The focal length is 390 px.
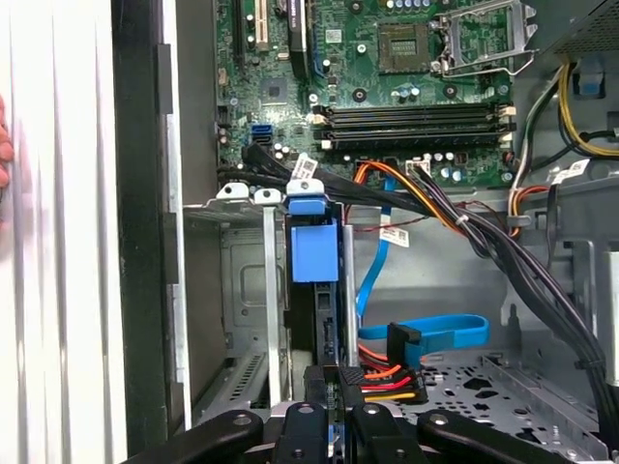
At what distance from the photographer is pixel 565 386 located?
262mm

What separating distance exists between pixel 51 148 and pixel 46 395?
0.23 meters

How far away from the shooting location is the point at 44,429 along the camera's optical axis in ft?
1.14

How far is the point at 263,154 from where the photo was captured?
0.27 metres

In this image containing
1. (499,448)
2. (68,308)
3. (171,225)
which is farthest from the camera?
(68,308)

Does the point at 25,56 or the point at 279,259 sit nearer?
the point at 279,259

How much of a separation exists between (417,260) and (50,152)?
348 mm

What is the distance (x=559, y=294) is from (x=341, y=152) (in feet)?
0.61

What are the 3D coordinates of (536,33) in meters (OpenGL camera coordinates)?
(0.174, 0.156, -0.288)

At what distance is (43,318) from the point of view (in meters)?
0.35

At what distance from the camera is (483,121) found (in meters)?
0.31

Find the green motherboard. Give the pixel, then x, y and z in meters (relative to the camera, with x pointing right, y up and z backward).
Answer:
(406,87), at (0.083, 0.126, -0.319)

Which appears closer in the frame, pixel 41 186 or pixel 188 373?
pixel 188 373

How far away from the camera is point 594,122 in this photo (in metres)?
0.32

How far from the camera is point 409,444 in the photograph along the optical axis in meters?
0.09

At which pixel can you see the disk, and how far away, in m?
[315,328], 0.186 m

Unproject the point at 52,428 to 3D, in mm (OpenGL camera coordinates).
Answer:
(-234, -175, -347)

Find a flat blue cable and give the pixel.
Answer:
[440, 333]

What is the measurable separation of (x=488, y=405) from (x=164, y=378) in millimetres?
205

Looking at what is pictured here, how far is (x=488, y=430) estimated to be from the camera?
0.10 metres
